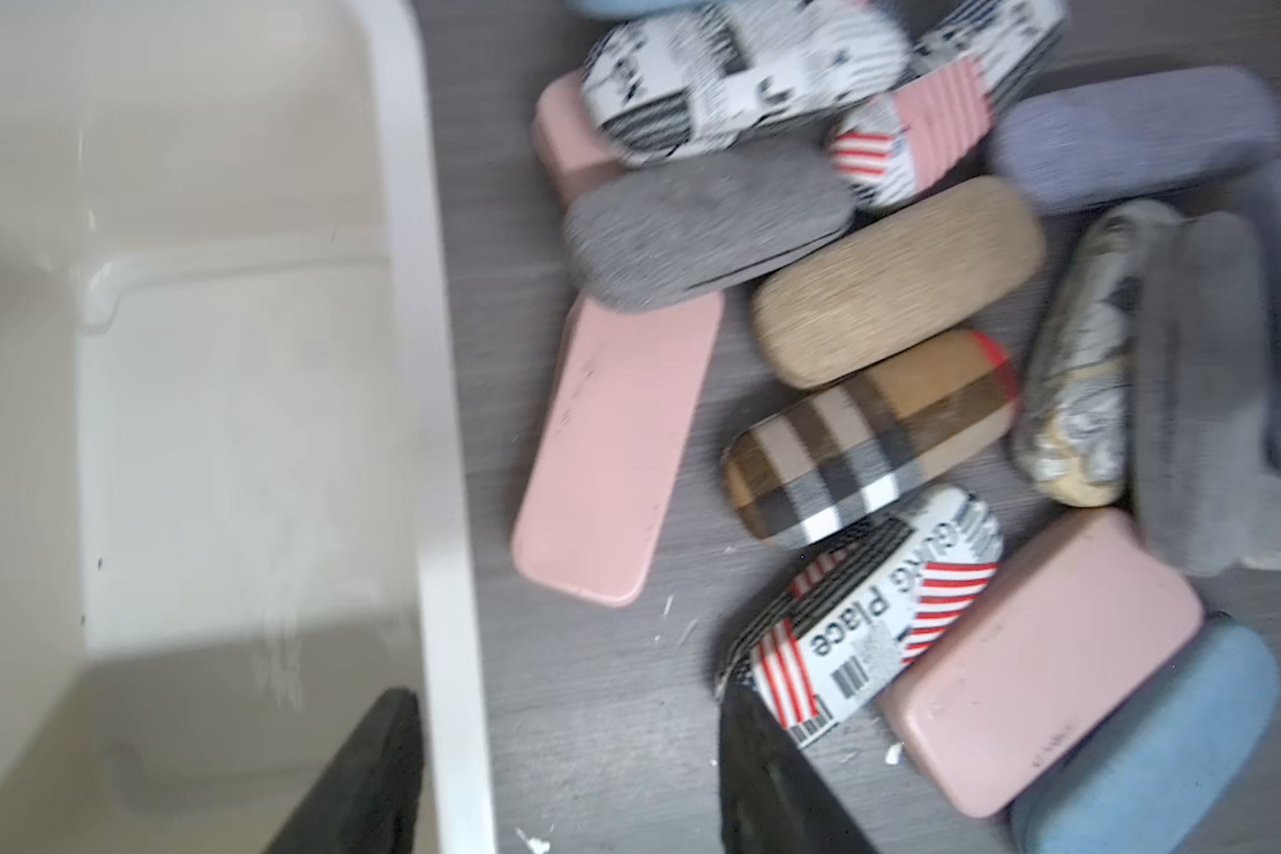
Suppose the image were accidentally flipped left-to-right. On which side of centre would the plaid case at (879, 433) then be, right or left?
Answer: left
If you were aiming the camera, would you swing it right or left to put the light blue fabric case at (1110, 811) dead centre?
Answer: right
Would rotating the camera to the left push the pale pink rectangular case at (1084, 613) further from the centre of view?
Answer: yes
